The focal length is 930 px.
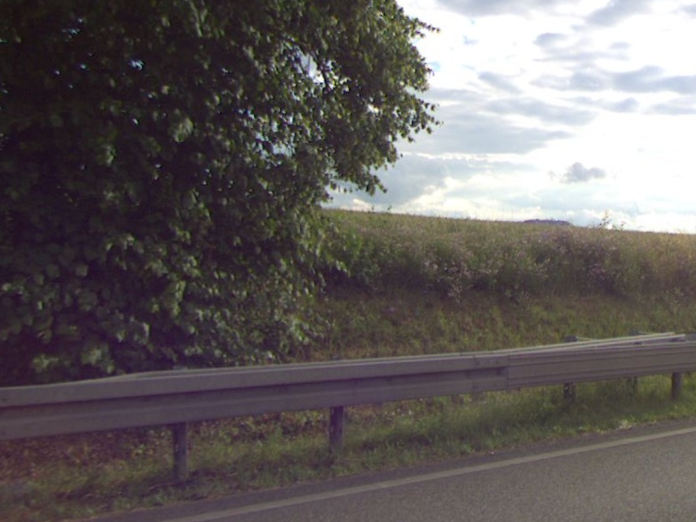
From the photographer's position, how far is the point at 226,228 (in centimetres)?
997

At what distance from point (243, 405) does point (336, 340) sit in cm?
483

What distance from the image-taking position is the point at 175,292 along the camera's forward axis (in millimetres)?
8834

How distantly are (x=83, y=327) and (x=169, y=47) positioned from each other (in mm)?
2518

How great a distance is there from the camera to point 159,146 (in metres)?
8.44

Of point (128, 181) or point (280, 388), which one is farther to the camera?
point (128, 181)

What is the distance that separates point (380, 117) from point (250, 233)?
223 cm

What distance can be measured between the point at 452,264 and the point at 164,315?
5.64 metres

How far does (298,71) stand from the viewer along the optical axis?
10.4 metres

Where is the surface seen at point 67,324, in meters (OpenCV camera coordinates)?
(-2.38, 0.53, 8.38)

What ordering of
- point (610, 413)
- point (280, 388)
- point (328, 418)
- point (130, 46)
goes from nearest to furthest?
point (280, 388) < point (130, 46) < point (610, 413) < point (328, 418)

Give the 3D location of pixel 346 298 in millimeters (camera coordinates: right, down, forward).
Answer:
(5, 474, 12322)

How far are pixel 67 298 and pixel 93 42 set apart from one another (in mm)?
2182

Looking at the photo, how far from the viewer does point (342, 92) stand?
1100 cm

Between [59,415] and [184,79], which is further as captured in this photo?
[184,79]

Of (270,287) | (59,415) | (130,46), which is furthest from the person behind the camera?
(270,287)

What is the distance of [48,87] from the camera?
8130 millimetres

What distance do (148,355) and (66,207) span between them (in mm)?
1685

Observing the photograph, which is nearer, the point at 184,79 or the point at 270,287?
the point at 184,79

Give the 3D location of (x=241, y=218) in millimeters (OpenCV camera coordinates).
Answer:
(-1051, -409, 9662)

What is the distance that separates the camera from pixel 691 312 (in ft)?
50.9

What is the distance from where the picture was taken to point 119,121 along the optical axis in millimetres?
8459

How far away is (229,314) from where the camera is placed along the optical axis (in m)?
9.24
